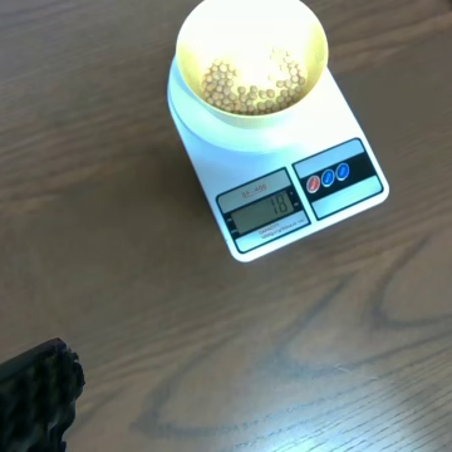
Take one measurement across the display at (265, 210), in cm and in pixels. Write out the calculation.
Physical span: about 5.0 cm
Edge pixels: (235, 223), (288, 201)
Apparent span = sqrt((288 - 235)^2 + (223 - 201)^2) = 57 px
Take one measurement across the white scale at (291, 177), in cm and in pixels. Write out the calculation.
Physical span: about 14.8 cm
Edge pixels: (195, 168), (344, 101)
Apparent span = sqrt((344 - 195)^2 + (168 - 101)^2) = 163 px
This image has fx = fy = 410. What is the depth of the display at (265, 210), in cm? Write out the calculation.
Distance = focal length * physical span / apparent span = 410 * 5.0 / 57 = 36.0 cm
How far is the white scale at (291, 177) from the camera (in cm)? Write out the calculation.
Distance = focal length * physical span / apparent span = 410 * 14.8 / 163 = 37.2 cm
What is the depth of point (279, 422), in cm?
32.8
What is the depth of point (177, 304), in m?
0.35
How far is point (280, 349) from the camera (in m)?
0.34
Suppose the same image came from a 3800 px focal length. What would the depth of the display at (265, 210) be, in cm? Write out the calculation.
Distance = focal length * physical span / apparent span = 3800 * 5.0 / 57 = 333.3 cm
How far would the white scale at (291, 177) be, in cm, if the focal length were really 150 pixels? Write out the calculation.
Distance = focal length * physical span / apparent span = 150 * 14.8 / 163 = 13.6 cm
